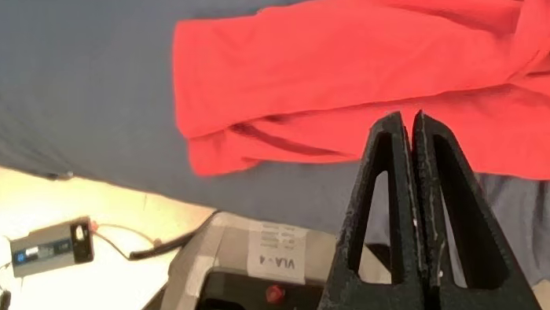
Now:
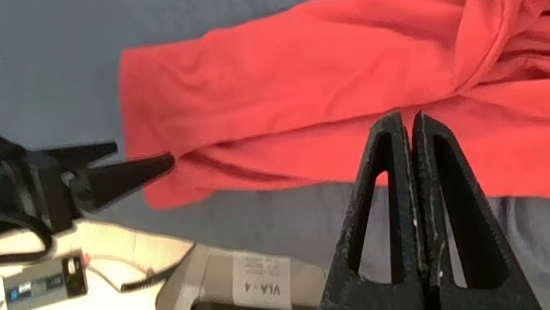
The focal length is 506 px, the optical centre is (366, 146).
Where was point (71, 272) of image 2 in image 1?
[79, 238]
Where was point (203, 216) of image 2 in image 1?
[244, 185]
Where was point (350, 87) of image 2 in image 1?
[401, 70]
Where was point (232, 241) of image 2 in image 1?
[266, 211]
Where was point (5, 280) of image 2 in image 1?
[12, 243]
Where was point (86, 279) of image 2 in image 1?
[93, 246]
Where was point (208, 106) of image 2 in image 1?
[261, 80]
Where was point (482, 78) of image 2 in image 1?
[534, 68]
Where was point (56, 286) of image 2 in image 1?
[64, 251]
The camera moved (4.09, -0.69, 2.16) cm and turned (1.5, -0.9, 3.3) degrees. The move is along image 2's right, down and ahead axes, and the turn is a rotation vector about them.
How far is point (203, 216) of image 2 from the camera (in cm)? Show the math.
Match in image 1: (244, 185)
Lens distortion: small
Corrected for the turn = (244, 185) rotated by (-1.5, 0.9, -3.3) degrees = (255, 205)
Shift in x = 255 - 203 = 52 px
Pixels from centre = 255 - 366 = -111 px
Depth = (focal length · move right - pixels from centre · move ahead) / shift = (506 · 4.09 - (-111) · 2.16) / 52 = (2069.54 - (-239.76)) / 52 = 2309.3 / 52 = 44.4 cm
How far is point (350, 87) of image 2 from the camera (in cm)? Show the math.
Match in image 1: (401, 70)
Lens distortion: small
Corrected for the turn = (401, 70) rotated by (-1.5, 0.9, -3.3) degrees = (405, 81)
Shift in x = 405 - 350 = 55 px
Pixels from centre = 405 - 366 = 39 px
Depth = (focal length · move right - pixels from centre · move ahead) / shift = (506 · 4.09 - 39 · 2.16) / 55 = (2069.54 - 84.24) / 55 = 1985.3 / 55 = 36.1 cm
